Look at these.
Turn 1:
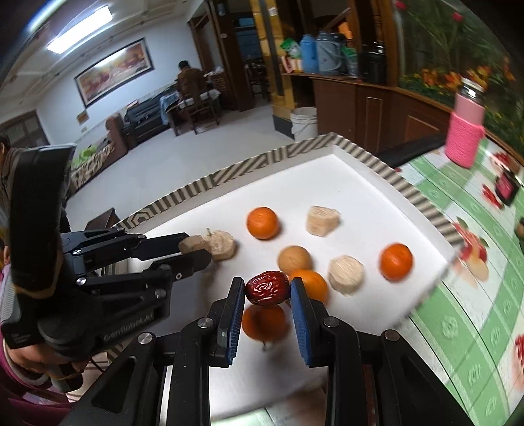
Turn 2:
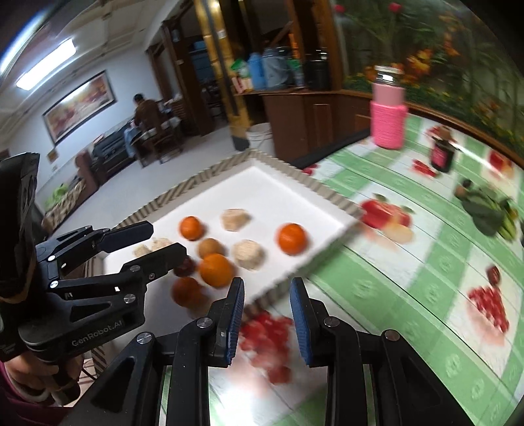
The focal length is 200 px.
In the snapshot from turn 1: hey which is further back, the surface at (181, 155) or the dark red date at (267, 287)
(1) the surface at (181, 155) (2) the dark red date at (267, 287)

(1)

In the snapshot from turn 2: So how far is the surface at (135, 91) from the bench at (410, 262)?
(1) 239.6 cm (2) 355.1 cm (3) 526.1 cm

(3)

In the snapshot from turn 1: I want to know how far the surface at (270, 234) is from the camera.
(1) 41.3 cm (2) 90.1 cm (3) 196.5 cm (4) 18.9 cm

(4)

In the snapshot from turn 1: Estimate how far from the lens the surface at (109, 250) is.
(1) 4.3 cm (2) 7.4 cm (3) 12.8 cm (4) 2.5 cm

(3)

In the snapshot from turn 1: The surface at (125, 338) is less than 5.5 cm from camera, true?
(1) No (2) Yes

(1)

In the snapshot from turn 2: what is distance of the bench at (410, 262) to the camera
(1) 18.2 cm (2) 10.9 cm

(1)

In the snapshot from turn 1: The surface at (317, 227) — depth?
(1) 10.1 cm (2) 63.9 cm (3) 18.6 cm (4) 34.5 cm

(3)

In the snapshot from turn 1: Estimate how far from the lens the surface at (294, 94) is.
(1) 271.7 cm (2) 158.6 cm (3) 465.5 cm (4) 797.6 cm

(2)

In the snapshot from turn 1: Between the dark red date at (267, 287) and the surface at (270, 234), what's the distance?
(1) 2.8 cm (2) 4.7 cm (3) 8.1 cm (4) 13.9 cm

(3)

